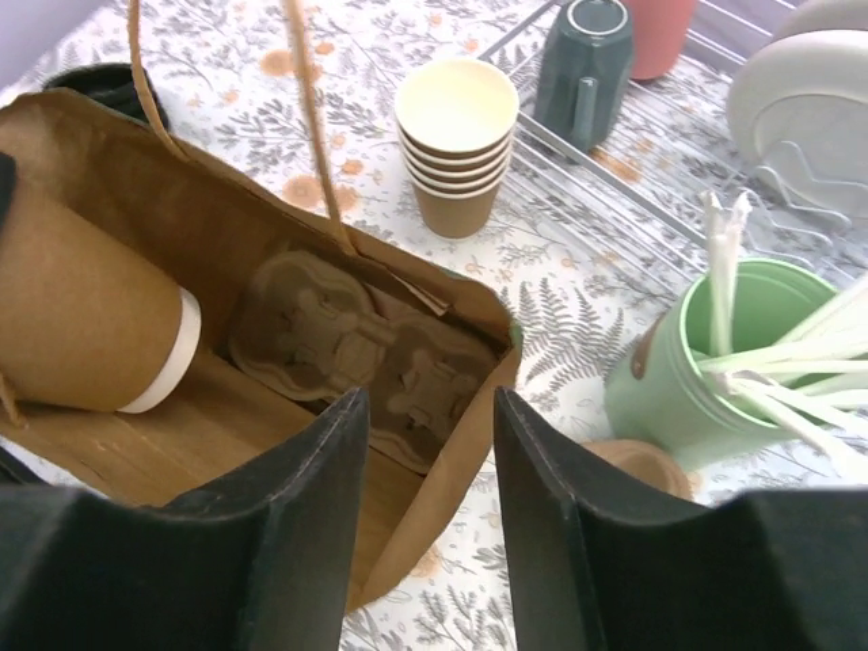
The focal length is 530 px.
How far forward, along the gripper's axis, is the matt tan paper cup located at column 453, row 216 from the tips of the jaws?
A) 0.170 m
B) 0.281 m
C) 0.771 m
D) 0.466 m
B)
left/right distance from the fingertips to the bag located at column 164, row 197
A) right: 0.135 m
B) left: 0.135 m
B)
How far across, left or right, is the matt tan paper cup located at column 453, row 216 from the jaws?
right: 0.016 m
